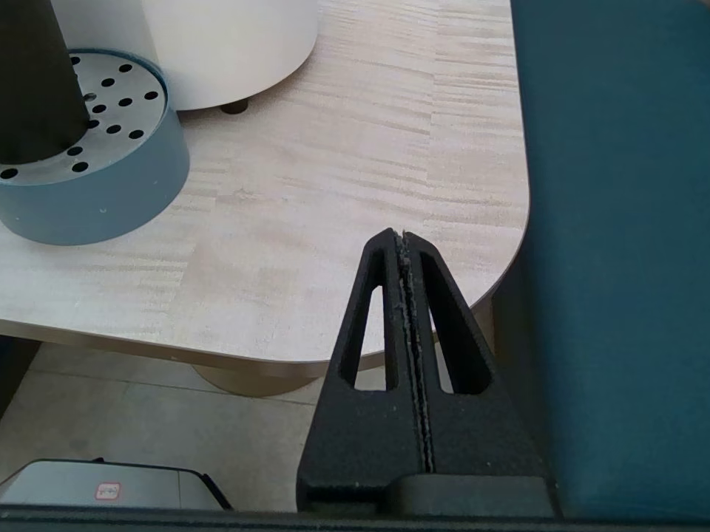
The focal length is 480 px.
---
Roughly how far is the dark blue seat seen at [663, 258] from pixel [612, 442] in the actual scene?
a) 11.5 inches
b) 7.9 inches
a
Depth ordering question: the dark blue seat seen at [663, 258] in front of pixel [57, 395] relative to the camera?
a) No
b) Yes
b
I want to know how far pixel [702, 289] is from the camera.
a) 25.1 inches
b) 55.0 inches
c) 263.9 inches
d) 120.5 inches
a
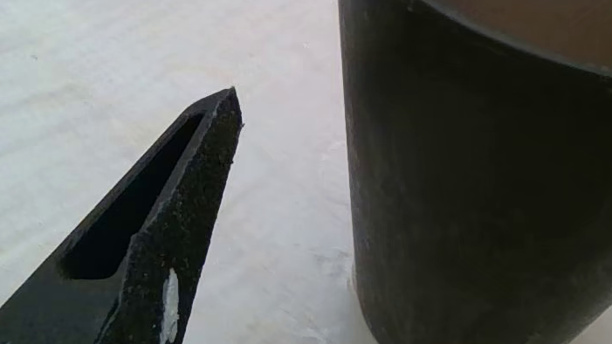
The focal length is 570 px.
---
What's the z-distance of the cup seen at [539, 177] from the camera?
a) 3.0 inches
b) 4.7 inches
a
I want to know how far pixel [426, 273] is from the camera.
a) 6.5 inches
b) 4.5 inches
b
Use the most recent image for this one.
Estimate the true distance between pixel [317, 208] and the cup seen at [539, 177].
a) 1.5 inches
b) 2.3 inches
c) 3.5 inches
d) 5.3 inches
d
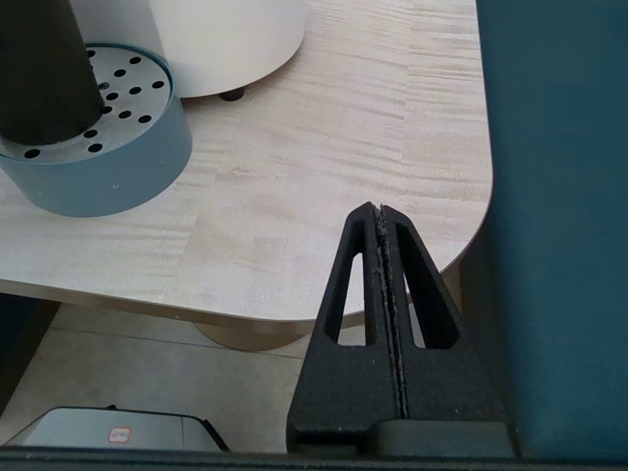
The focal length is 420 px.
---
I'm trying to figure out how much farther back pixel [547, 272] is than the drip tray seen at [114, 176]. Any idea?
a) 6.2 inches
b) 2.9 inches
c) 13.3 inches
c
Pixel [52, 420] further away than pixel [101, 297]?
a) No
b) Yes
b
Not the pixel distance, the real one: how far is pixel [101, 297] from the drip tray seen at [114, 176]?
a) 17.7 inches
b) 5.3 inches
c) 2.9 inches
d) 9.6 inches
c
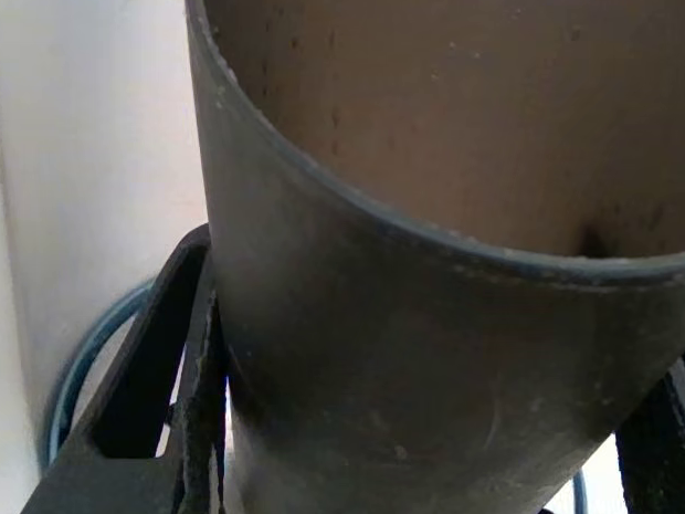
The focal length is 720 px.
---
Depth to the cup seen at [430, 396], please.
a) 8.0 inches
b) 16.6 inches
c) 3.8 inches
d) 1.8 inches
c
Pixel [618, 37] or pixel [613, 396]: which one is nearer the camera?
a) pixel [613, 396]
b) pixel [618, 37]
a
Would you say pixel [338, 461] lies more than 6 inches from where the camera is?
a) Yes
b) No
b
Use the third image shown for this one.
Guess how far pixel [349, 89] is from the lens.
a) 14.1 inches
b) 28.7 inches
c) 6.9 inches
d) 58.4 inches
a
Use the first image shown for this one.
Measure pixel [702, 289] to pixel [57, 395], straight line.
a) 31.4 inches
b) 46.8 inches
b
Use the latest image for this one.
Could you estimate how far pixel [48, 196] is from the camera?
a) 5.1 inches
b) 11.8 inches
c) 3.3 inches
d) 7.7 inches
a
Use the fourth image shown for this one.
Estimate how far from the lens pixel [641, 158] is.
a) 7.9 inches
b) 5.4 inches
b
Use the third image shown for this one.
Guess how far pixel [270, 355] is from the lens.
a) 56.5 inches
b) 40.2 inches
b
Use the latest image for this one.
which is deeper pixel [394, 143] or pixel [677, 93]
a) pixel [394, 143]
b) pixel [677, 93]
a
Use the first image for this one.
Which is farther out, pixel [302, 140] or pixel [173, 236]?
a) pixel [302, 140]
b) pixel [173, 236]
a
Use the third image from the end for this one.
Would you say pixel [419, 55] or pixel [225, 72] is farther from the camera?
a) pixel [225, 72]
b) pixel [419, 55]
a
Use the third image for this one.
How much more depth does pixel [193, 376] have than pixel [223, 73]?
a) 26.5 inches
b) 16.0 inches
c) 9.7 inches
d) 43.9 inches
a
